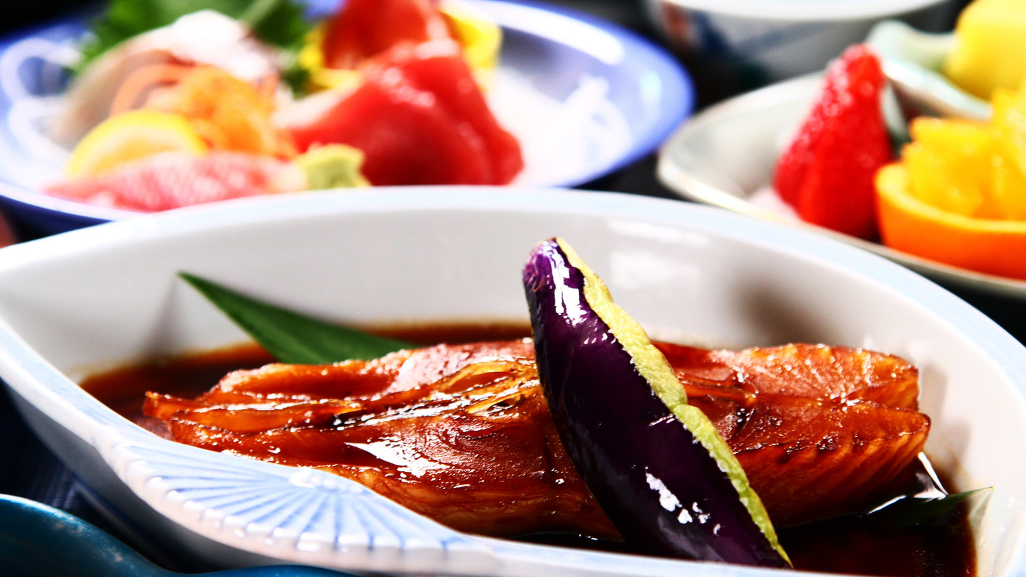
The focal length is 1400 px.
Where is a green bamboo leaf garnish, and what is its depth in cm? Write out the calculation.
Location: (294, 330)
Endpoints: (179, 274), (413, 346)
Size in pixels = √((413 − 179)² + (346 − 274)²) = 245 px
Real size ≈ 4.5 cm
Depth = focal length × real size / size in pixels = 1400 × 4.5 / 245 = 25.7 cm
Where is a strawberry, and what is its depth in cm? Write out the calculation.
Location: (839, 149)
Endpoints: (823, 224), (862, 44)
Size in pixels = √((862 − 823)² + (224 − 44)²) = 184 px
Real size ≈ 4.3 cm
Depth = focal length × real size / size in pixels = 1400 × 4.3 / 184 = 32.7 cm
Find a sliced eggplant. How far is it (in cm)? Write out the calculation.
Location: (637, 423)
Endpoints: (530, 258), (729, 562)
Size in pixels = √((729 − 530)² + (562 − 258)²) = 363 px
Real size ≈ 5.2 cm
Depth = focal length × real size / size in pixels = 1400 × 5.2 / 363 = 20.1 cm
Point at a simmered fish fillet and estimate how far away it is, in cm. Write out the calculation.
Location: (514, 445)
Endpoints: (145, 408), (926, 433)
Size in pixels = √((926 − 145)² + (433 − 408)²) = 781 px
Real size ≈ 12.0 cm
Depth = focal length × real size / size in pixels = 1400 × 12.0 / 781 = 21.5 cm
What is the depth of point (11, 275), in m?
0.24
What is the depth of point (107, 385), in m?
0.25
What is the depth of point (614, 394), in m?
0.20
